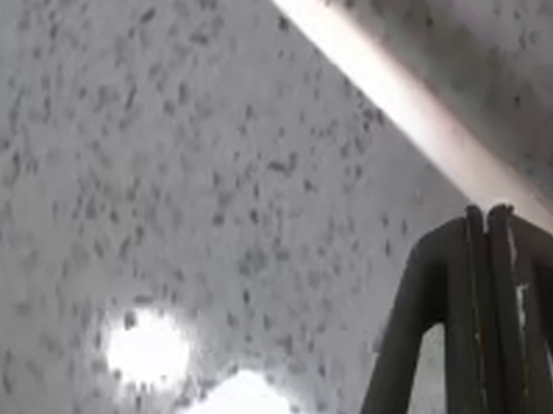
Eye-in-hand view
Prompt: Estimate the camera's range to the point at (259,223).
[a] 13.3 centimeters
[b] 22.7 centimeters
Response: b

Prompt: Estimate the camera's range to the point at (532,276).
[a] 17.0 centimeters
[b] 11.1 centimeters
Response: b

Prompt: Estimate the camera's range to the point at (490,340).
[a] 4.9 centimeters
[b] 10.1 centimeters
Response: b

